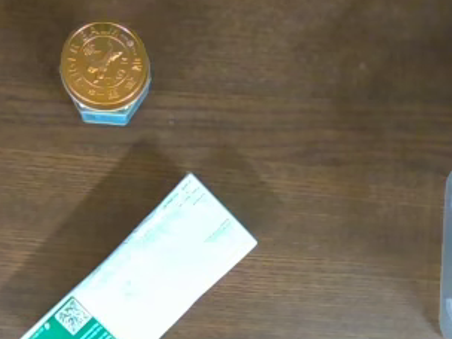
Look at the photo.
The gold lid at pixel 104,63 is how far from the camera, in mm? Tell me briefly.
217 millimetres from the camera.
Measure the width of the gold lid at pixel 104,63 from the image. (Unit: mm) Tell me briefly.
My estimate is 39 millimetres.
